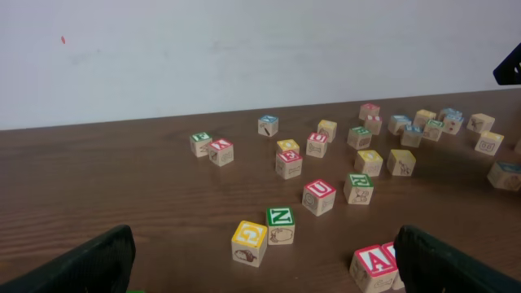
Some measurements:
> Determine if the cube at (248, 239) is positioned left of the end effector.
yes
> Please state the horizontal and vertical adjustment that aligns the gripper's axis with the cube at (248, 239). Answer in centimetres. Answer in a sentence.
The in-plane displacement from the gripper axis to the cube at (248, 239) amounts to 1.3cm to the left and 12.9cm down.
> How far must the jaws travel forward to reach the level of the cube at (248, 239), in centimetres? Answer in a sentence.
Moving straight along its axis, the tool tip reaches the level of the cube at (248, 239) after 12.7cm.
